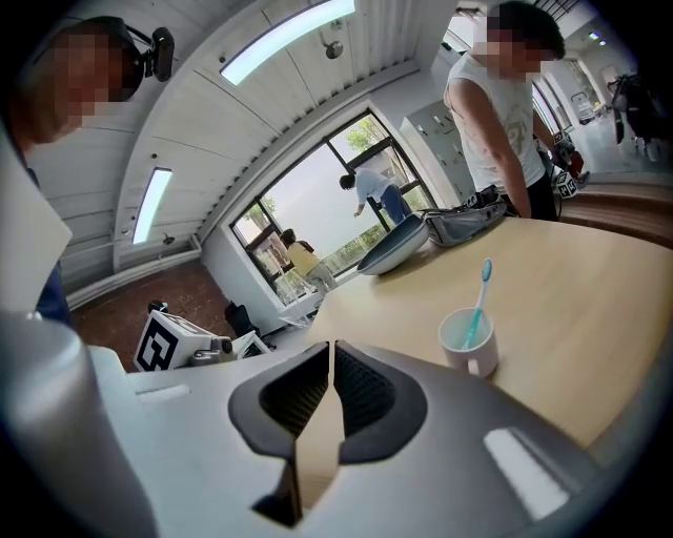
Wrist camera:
Distance, the spot at (x=337, y=219) to the spot at (x=460, y=173)? Give it in m. A rough figure will do.
1.9 meters
Distance, the spot at (x=277, y=313) to the spot at (x=335, y=178)? Give it in m. A rough figure will do.
2.8 meters
Distance, the spot at (x=353, y=197) to the spot at (x=220, y=156)? Give it in m. A rough figure will do.
2.1 meters
Estimate the distance between the camera and the spot at (x=256, y=271). Give it in m. A rough figure will do.
3.0 meters
Distance of the spot at (x=353, y=197) from the lens? Give it in m. A rough figure will do.
2.5 meters
Tell me the distance from the viewpoint to the spot at (x=277, y=313). Give it in m. A rough figure will do.
3.0 meters
What distance is the spot at (x=337, y=219) from the camera at? Give it in m. A rough figure will do.
2.6 meters
Report the depth value at the spot at (x=335, y=178). Give it in m. A rough figure will do.
2.4 meters
